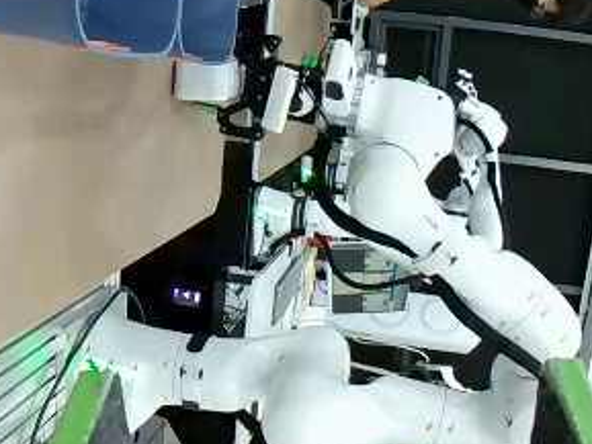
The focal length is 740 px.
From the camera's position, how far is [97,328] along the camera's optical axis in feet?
3.549

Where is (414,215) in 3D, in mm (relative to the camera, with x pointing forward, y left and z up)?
(918, -148, 7)

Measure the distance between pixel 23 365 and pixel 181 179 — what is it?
0.326 meters

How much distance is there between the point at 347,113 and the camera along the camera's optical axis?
36.25 inches

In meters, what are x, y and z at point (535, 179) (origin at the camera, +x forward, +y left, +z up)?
(4.380, -1.465, 0.252)

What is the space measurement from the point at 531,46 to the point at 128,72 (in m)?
3.903

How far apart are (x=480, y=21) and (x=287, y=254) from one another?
2.505 metres

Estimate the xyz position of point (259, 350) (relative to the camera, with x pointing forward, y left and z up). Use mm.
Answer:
(1086, 54, -191)

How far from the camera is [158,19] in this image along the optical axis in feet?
1.989

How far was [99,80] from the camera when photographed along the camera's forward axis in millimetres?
686

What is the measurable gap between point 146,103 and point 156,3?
0.228 meters

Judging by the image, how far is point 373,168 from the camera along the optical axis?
90.8cm

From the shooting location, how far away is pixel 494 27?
13.876 ft

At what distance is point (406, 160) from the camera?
0.914 meters

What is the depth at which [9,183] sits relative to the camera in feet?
1.801

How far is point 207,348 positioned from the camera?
1089mm
